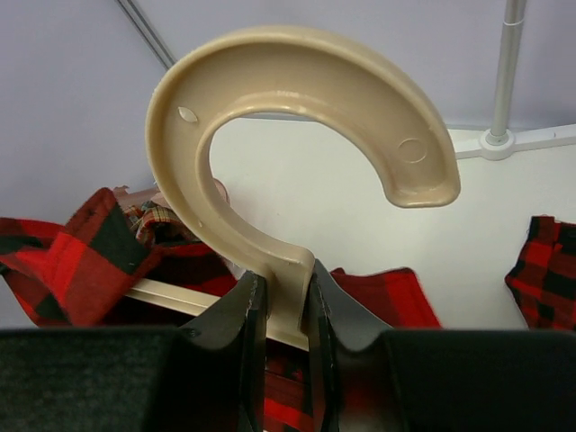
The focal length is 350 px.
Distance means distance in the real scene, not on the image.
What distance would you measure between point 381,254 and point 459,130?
316 mm

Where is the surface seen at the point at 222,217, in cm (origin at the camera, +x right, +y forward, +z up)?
(-2.1, 11.0, 0.1)

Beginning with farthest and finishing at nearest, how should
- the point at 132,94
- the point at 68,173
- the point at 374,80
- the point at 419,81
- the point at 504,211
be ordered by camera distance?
1. the point at 132,94
2. the point at 68,173
3. the point at 419,81
4. the point at 504,211
5. the point at 374,80

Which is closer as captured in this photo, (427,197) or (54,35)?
(427,197)

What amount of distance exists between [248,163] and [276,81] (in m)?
0.84

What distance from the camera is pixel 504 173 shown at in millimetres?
629

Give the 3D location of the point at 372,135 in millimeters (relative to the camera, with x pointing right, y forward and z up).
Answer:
(19, 82, 20)

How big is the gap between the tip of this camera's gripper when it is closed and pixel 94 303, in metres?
0.09

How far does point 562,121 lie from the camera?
2.052 feet

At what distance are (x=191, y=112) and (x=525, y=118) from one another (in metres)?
0.75

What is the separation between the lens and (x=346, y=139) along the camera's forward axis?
82.1cm

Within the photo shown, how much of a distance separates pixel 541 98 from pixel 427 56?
0.21m

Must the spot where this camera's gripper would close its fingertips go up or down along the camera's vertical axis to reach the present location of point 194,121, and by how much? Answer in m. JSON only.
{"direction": "up", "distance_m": 0.044}

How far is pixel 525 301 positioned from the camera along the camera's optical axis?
505 millimetres

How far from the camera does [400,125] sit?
0.08 metres

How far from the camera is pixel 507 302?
0.52 m

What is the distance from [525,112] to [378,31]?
1.013 feet

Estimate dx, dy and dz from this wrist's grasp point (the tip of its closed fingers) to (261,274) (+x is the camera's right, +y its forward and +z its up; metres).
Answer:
(-0.009, -0.024, 0.000)

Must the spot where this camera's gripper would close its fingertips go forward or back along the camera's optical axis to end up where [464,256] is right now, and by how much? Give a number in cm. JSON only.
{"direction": "forward", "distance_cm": 42.6}

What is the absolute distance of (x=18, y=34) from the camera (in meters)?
0.68

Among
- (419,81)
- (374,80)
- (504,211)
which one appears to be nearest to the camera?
(374,80)

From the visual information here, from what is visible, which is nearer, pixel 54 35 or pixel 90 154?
pixel 54 35

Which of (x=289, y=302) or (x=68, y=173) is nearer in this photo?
(x=289, y=302)

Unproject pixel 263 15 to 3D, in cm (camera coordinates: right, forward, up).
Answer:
(-5.8, 71.2, 41.6)

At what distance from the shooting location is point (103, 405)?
0.03 metres

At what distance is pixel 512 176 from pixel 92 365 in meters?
0.72

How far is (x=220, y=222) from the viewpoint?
110 mm
